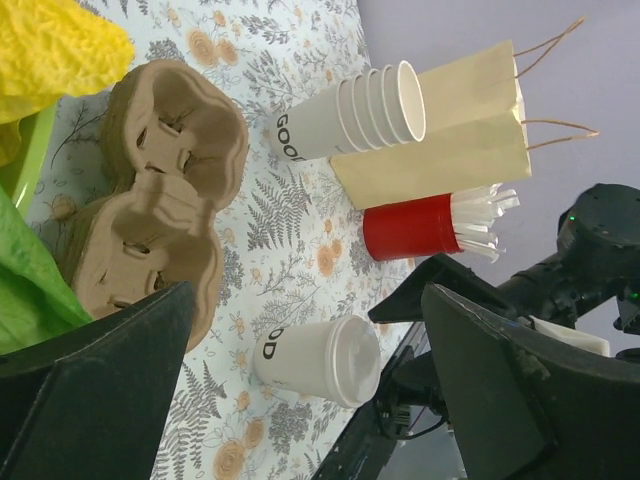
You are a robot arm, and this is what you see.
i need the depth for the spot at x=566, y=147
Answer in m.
about 0.744 m

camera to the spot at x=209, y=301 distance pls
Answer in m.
about 0.297 m

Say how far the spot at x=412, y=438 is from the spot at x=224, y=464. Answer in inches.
about 19.4 in

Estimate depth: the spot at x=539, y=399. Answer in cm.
about 7.5 cm

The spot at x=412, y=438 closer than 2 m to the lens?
yes

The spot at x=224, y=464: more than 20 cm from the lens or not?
yes

